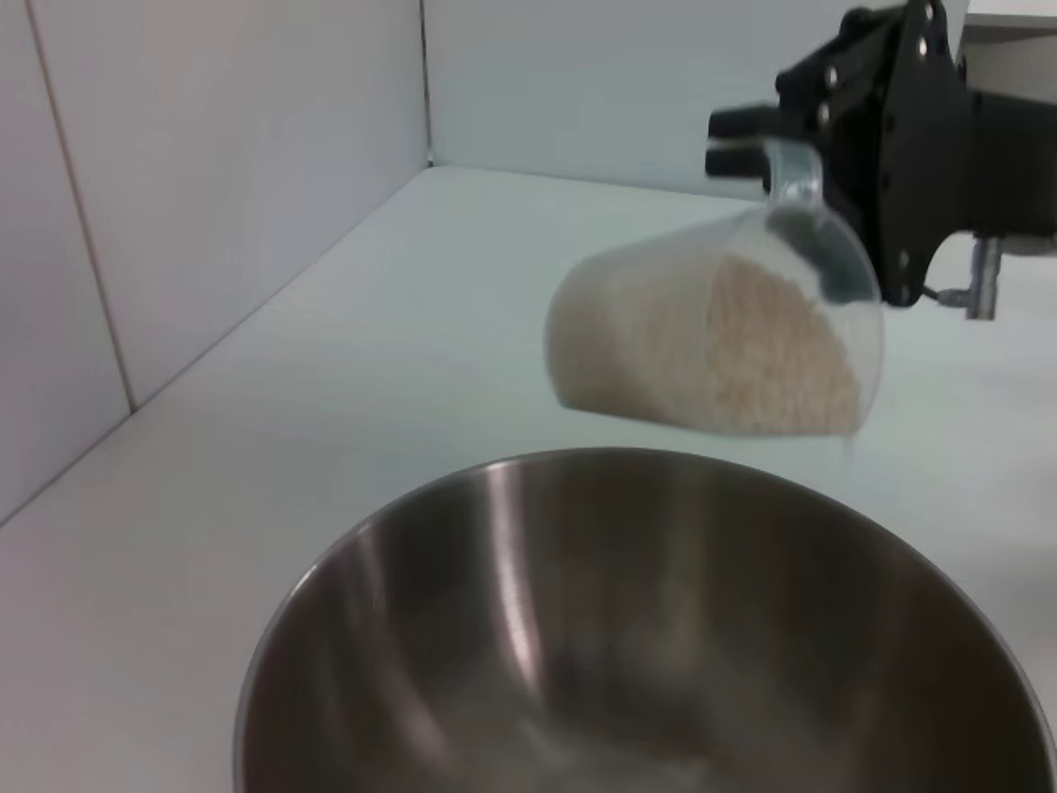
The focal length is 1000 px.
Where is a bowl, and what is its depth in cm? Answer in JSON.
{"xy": [615, 620], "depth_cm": 38.7}
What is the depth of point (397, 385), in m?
0.57
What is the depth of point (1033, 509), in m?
0.48
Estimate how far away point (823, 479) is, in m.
0.50
